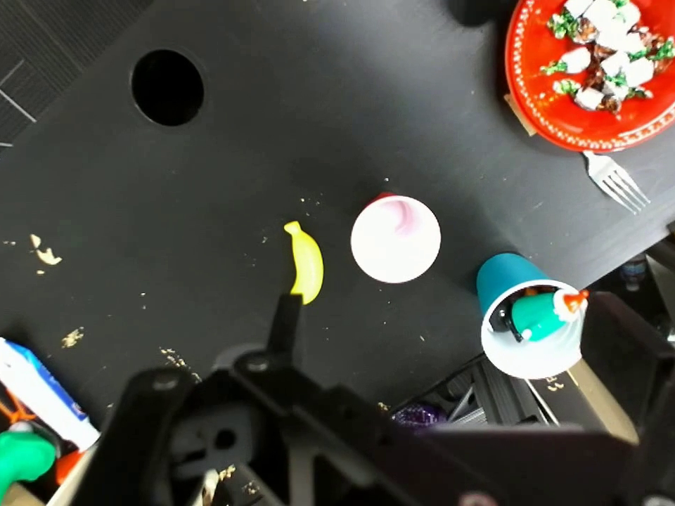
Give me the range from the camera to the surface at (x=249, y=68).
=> 50.4 centimetres.
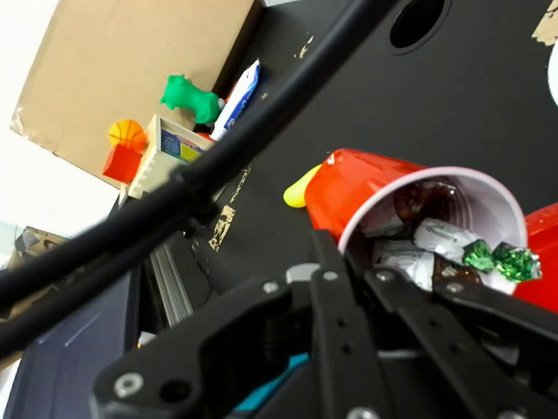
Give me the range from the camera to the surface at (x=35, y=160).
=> 158.7 centimetres.
